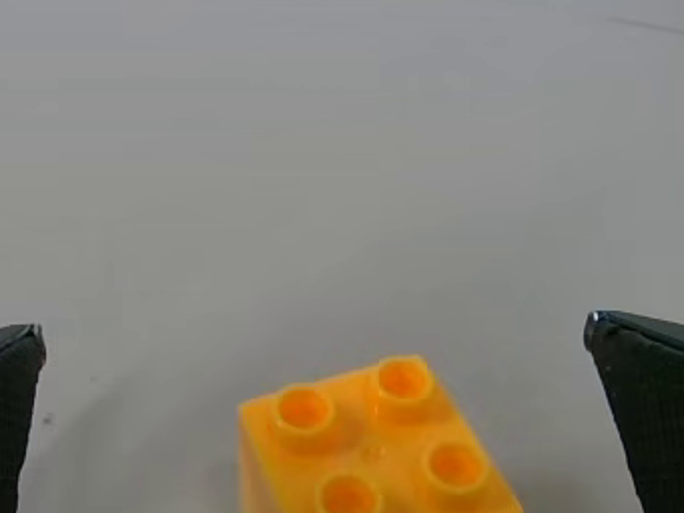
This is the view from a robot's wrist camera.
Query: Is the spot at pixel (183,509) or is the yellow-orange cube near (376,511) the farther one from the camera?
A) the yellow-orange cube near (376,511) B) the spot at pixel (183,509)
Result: B
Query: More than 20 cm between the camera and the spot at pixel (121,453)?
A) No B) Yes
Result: A
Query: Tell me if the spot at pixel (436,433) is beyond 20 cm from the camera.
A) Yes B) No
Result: B
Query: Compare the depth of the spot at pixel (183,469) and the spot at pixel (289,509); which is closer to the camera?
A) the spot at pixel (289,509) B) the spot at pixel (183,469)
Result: A
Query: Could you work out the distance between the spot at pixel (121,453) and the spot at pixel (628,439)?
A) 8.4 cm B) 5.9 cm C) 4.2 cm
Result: A
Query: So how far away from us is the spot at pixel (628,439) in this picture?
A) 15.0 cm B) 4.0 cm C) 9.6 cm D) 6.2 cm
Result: C
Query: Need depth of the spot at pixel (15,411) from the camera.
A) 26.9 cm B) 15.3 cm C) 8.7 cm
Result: C
